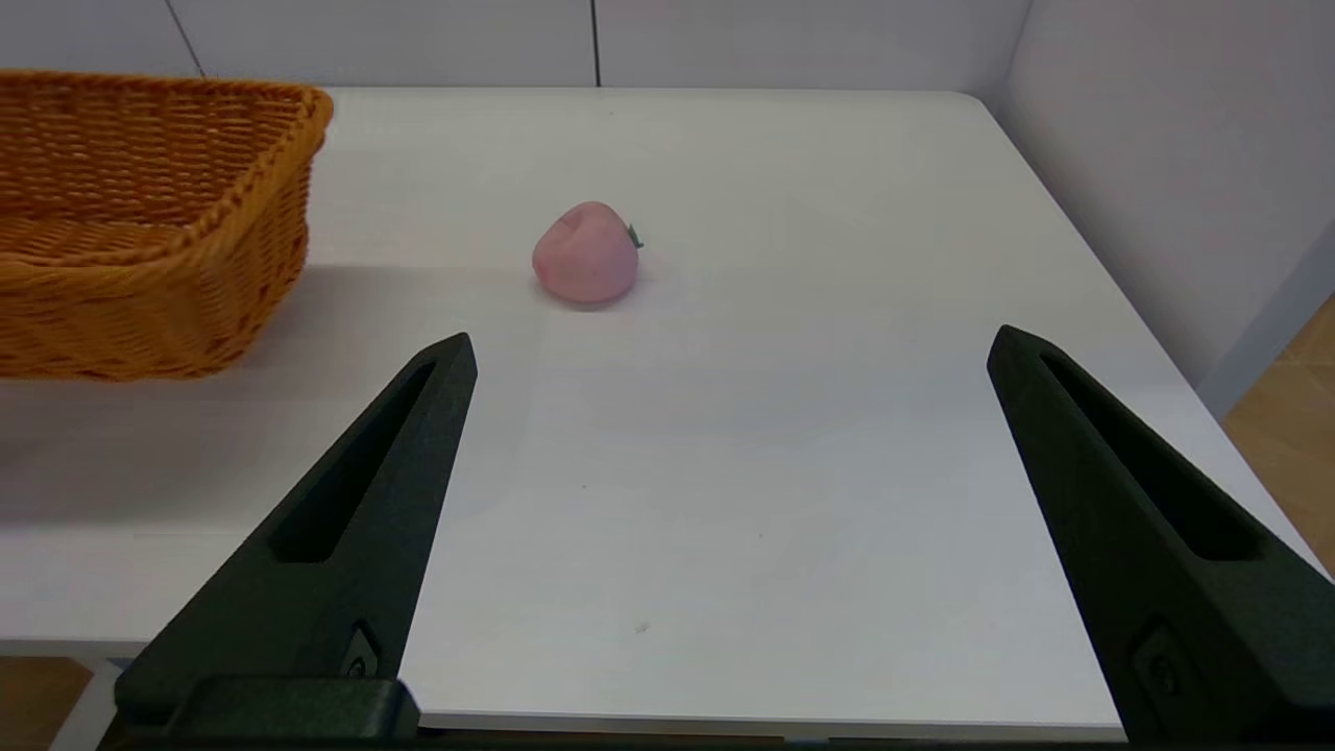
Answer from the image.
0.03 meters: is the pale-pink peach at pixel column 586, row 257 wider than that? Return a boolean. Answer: True
